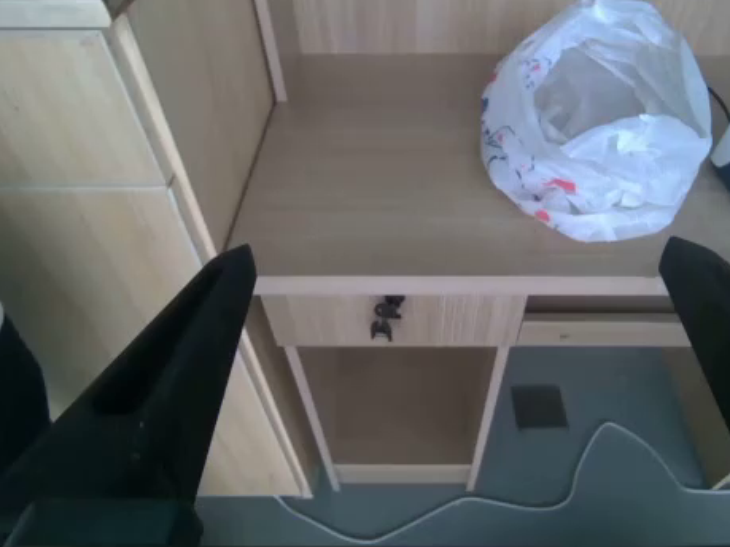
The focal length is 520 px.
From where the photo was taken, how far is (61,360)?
0.67 meters

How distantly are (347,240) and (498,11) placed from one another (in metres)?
0.46

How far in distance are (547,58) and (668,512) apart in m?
0.92

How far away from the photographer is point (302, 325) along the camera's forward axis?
607 mm

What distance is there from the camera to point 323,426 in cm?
86.7

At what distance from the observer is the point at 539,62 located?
627mm

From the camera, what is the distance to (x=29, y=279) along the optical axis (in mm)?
558

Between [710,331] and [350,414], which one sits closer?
[710,331]

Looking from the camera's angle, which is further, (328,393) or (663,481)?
(663,481)

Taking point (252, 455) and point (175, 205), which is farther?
point (252, 455)

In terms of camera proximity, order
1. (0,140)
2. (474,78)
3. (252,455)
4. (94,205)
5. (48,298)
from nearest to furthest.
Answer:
(0,140), (94,205), (48,298), (474,78), (252,455)

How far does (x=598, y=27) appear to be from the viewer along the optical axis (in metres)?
0.63

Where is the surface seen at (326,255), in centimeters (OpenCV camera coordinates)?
(-3.7, -1.8, 55.0)

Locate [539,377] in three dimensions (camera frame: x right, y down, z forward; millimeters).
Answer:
(413, 245, 1192)

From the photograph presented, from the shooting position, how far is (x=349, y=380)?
1082 millimetres

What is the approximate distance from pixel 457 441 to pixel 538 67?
68.1 cm

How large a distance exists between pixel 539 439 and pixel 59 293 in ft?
3.10

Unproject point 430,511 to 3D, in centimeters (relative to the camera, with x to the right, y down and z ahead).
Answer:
(13.3, 47.6, 103.2)

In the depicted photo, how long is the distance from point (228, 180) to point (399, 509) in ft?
2.52

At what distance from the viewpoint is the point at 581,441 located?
1.10 m

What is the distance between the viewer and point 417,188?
60.9cm

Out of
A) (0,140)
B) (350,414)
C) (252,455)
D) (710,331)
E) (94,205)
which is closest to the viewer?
(710,331)

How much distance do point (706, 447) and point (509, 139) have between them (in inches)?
34.90
